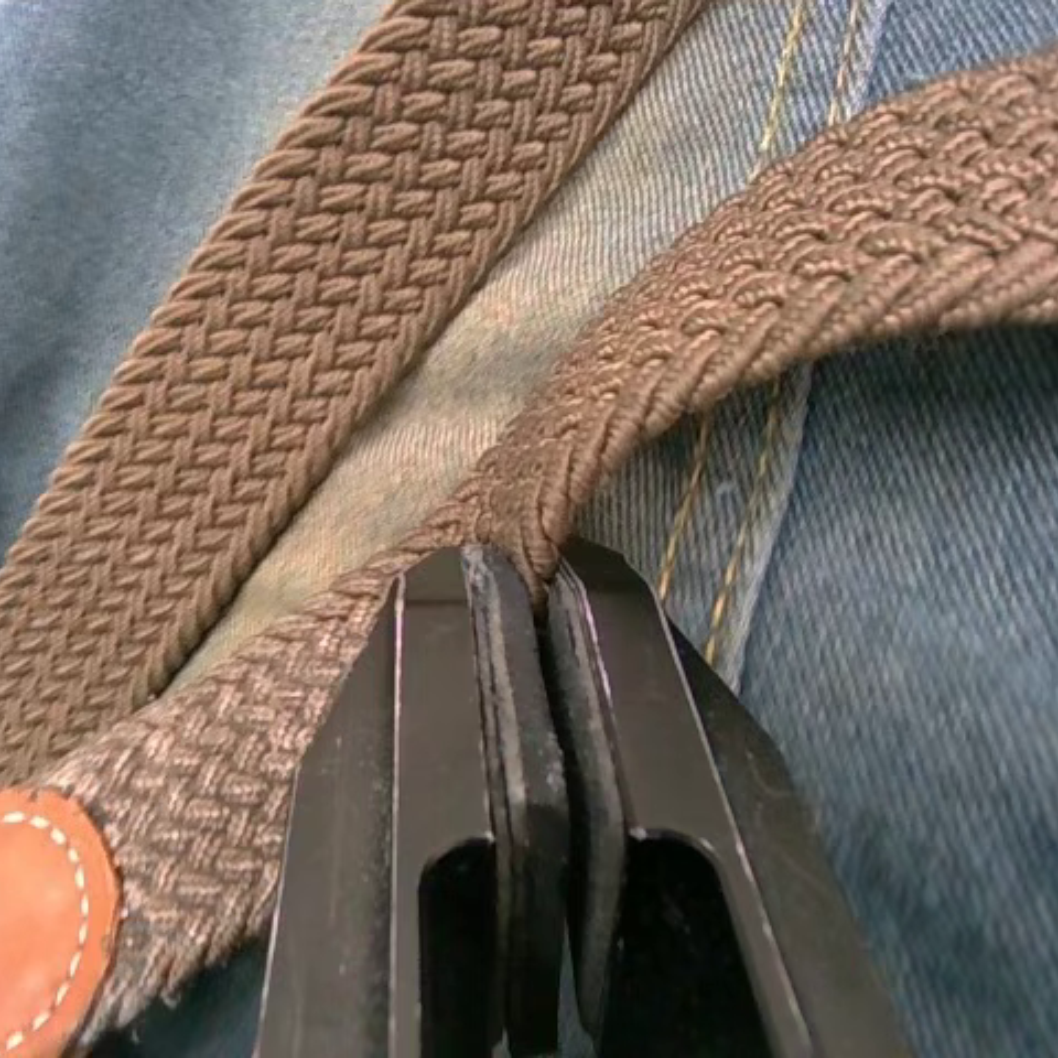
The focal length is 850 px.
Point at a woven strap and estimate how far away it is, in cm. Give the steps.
Position in the image: (459, 111)
Endpoints: (158, 309), (337, 452)
Size in the image = √((337 − 158)² + (452 − 309)²) = 229 px
Physical size ≈ 3.2 cm
Distance = focal length × physical size / size in the image = 850 × 3.2 / 229 = 11.9 cm
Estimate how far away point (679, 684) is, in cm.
6.6
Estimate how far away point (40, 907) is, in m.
0.086
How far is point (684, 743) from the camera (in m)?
0.062
